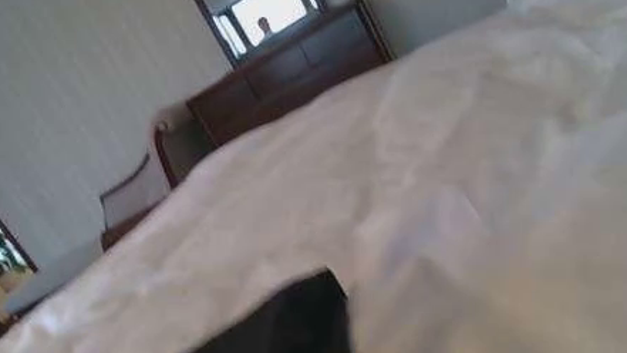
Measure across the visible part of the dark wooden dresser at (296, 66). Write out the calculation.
Real span ≈ 115.2 cm
Edges: (198, 118), (378, 25)
Span in the image = √((378 - 198)² + (118 - 25)²) = 203 px
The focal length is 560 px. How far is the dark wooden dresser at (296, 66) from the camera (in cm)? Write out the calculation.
Depth = focal length × real span / span in the image = 560 × 115.2 / 203 = 317.8 cm
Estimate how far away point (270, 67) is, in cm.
312.9
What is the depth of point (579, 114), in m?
0.381
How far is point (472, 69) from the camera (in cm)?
75.7
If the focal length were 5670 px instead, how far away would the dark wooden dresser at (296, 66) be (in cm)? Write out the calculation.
Depth = focal length × real span / span in the image = 5670 × 115.2 / 203 = 3217.7 cm
